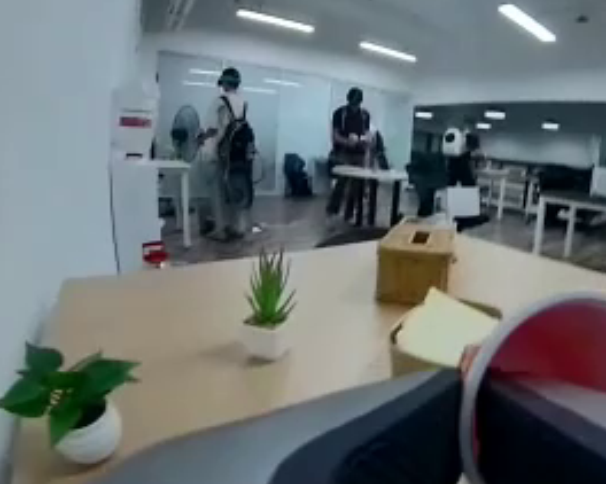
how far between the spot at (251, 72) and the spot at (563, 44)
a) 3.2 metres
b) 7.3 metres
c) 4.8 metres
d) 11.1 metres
c) 4.8 metres

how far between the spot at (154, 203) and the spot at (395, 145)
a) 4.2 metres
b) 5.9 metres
a) 4.2 metres

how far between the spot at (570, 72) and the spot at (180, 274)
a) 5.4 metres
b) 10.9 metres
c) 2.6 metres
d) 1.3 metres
a) 5.4 metres

